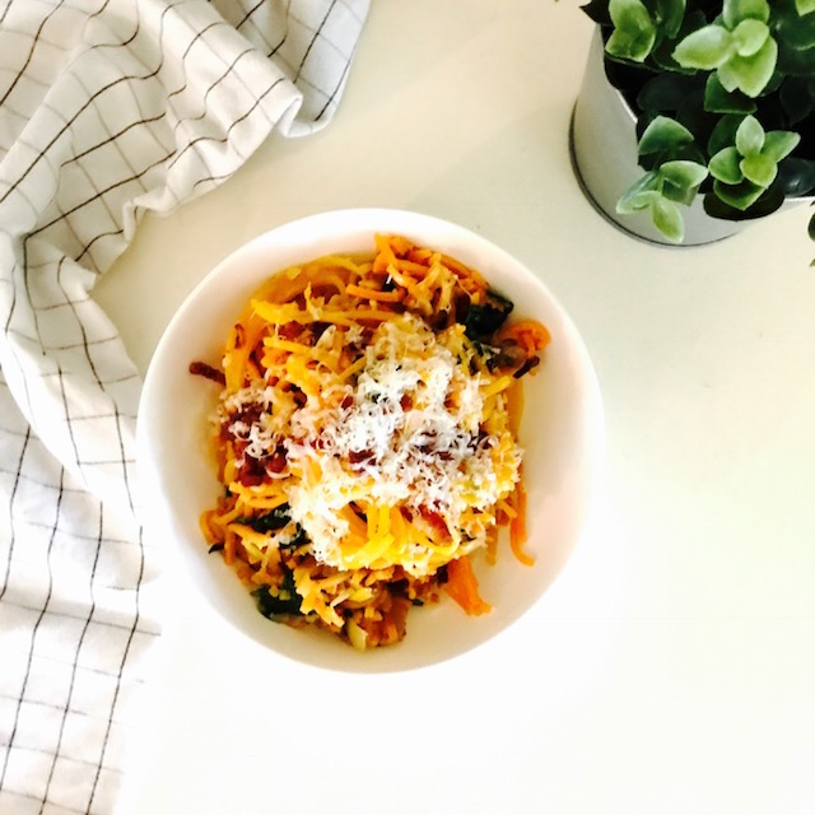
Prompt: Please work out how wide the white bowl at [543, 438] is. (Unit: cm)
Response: Somewhere near 21.0 centimetres.

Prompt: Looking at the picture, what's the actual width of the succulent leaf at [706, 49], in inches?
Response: roughly 0.6 inches

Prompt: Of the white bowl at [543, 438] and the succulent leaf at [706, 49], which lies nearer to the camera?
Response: The nearer one is the succulent leaf.

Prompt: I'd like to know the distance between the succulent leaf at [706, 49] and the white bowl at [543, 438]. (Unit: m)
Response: 0.212 metres

